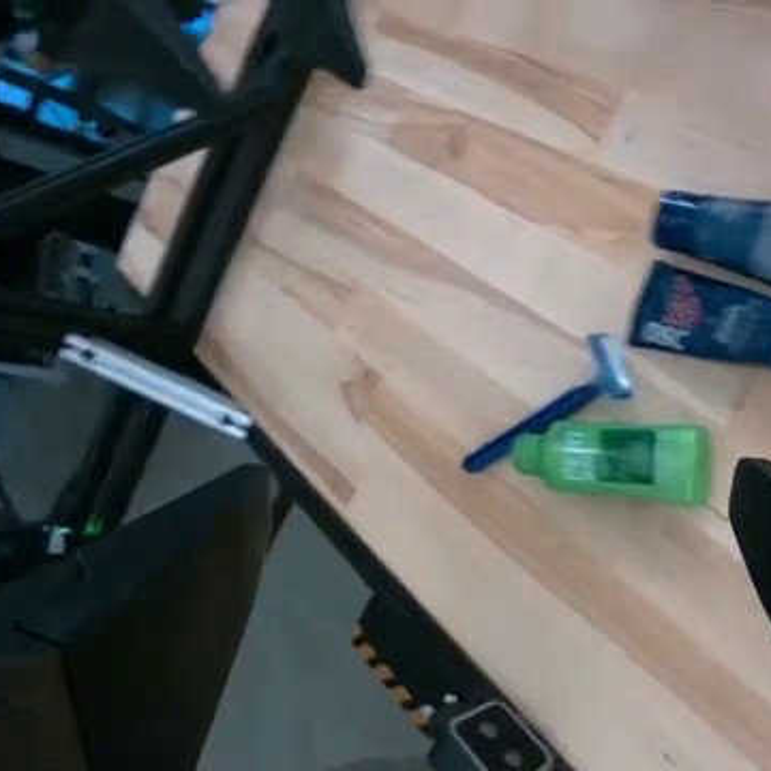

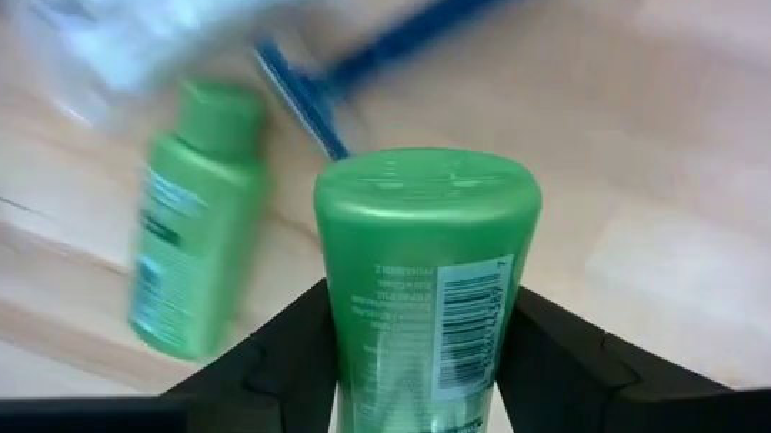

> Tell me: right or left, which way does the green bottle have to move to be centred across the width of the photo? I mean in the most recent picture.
Right.
